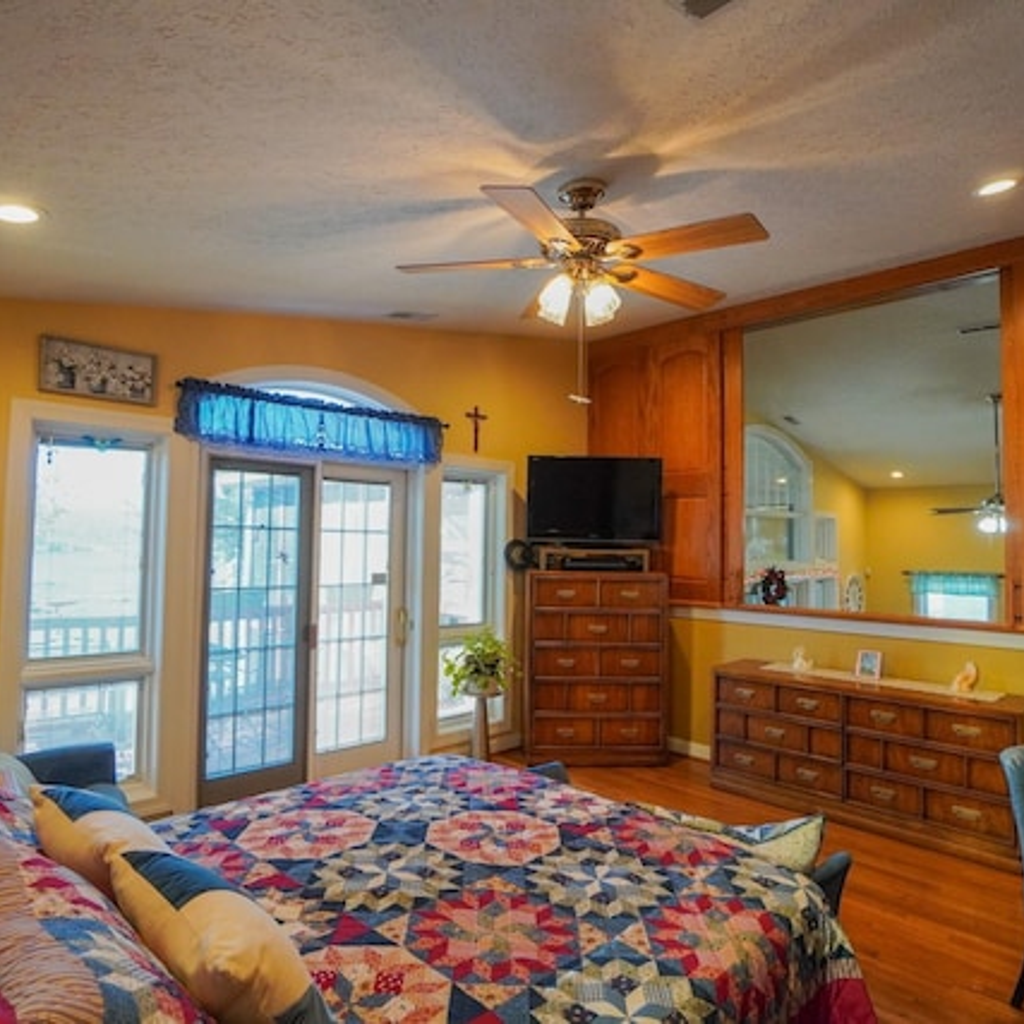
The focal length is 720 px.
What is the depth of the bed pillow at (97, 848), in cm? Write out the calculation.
Edges: (29, 789), (165, 846)
Actual span ≈ 30.7 cm
Span in the image = sqrt((165 - 29)^2 + (846 - 789)^2) = 147 px
Distance from the camera = focal length * actual span / span in the image = 720 * 30.7 / 147 = 150.4 cm
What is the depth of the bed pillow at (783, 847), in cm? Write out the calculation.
Edges: (730, 832), (825, 819)
Actual span ≈ 25.3 cm
Span in the image = sqrt((825 - 730)^2 + (832 - 819)^2) = 96 px
Distance from the camera = focal length * actual span / span in the image = 720 * 25.3 / 96 = 189.8 cm
